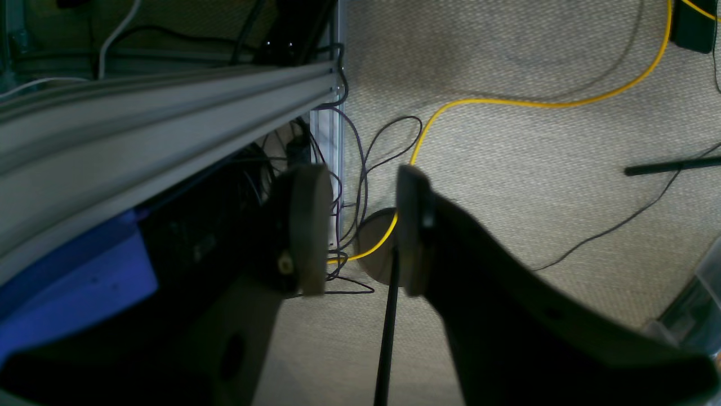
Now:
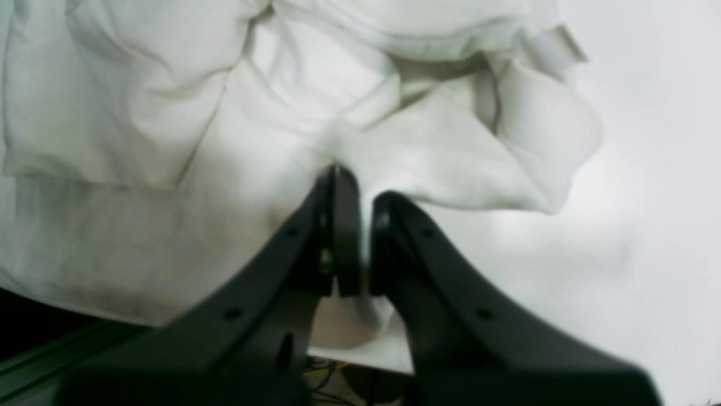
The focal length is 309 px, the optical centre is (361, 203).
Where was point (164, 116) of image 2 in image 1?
out of view
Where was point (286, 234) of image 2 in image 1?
on the gripper
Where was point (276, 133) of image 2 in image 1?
out of view
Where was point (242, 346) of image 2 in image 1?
on the gripper
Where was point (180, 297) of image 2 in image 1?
out of view
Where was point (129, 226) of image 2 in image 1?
out of view
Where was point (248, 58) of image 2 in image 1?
out of view
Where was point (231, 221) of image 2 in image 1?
out of view
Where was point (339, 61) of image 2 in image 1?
out of view
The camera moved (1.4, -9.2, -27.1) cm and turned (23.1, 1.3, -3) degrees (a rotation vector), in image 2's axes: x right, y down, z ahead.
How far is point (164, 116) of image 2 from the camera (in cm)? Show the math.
In image 1: out of view, so can't triangulate
Depth by eye: about 13.0 cm
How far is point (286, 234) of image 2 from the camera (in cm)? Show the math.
In image 1: it moves with the camera, so can't triangulate
Depth by eye: about 8.4 cm
